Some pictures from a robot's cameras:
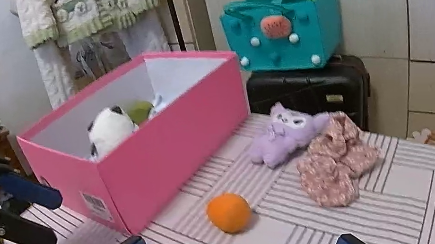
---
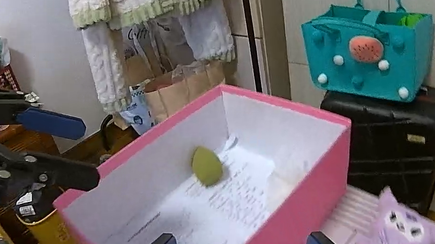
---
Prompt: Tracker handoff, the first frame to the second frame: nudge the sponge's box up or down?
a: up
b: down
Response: a

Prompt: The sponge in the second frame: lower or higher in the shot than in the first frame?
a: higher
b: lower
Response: a

